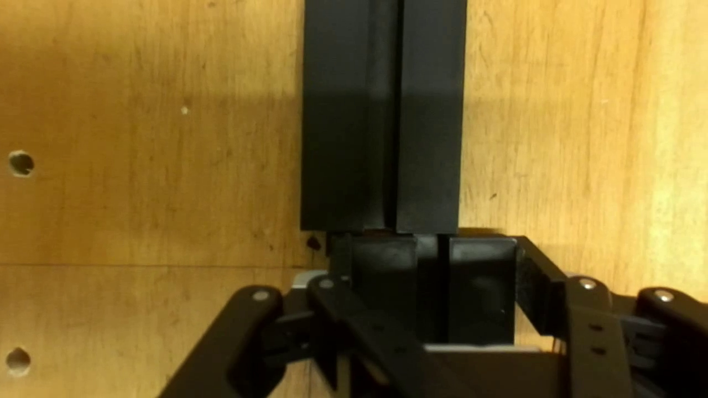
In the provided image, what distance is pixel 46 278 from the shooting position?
166mm

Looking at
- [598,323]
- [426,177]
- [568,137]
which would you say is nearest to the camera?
[598,323]

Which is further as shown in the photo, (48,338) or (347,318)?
(48,338)

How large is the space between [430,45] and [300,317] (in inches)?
4.41

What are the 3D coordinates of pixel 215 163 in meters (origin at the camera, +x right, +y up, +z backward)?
(-0.058, 0.016, -0.169)

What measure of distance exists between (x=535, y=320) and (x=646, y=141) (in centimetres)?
10.7

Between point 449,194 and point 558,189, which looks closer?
point 449,194

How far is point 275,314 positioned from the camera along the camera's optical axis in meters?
0.108

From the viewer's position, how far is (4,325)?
0.166 metres

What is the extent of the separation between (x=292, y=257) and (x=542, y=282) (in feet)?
0.318

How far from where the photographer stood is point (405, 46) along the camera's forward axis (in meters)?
0.157

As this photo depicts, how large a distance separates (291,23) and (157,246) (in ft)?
0.355

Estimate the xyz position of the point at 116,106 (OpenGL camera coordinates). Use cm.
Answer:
(-9.7, 3.8, -16.5)

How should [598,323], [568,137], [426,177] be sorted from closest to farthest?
[598,323] → [426,177] → [568,137]

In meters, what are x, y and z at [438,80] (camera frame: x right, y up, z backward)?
(0.032, 0.047, -0.159)

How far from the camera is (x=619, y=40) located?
180mm

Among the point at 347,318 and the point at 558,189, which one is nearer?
the point at 347,318

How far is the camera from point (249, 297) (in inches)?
4.35

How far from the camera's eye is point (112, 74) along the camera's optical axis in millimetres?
164

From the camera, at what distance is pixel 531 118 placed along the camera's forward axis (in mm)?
179

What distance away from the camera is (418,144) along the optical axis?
0.159 meters

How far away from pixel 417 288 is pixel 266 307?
0.071 m

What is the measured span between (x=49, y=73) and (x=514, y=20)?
0.635 feet
